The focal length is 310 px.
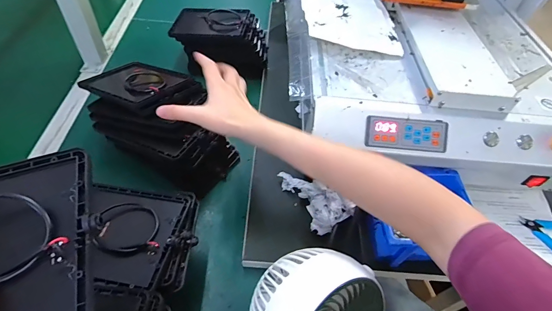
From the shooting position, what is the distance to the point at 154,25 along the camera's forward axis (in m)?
0.85

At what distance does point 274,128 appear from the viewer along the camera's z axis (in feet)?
1.19

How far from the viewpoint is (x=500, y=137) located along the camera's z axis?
0.45m

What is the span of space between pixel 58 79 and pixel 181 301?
2.858 feet

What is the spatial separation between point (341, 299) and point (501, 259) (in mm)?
160

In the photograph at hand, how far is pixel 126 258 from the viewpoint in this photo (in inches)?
13.77

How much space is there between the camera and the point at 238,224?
49.9cm

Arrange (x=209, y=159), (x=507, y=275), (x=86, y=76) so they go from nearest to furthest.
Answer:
(x=507, y=275), (x=209, y=159), (x=86, y=76)

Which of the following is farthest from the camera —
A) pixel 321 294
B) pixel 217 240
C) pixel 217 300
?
pixel 217 240

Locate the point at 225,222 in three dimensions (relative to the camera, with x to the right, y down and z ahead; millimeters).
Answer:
(-82, 107, 500)

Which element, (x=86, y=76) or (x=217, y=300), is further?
(x=86, y=76)

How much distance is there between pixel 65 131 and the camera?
0.59 metres

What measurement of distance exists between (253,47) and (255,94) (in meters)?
0.10

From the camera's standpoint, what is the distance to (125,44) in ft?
2.59

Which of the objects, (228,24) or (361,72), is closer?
(361,72)

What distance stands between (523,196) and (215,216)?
1.772ft

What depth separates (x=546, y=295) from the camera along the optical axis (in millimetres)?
223

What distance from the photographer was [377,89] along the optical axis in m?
0.46

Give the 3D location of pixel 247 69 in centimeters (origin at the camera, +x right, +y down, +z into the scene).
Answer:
(-6.7, -19.7, 71.9)

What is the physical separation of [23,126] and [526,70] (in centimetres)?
121.6

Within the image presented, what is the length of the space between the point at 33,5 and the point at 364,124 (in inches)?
45.66

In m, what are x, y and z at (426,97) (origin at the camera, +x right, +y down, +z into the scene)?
(0.224, -0.087, 0.469)

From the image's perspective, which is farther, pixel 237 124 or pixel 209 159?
pixel 209 159
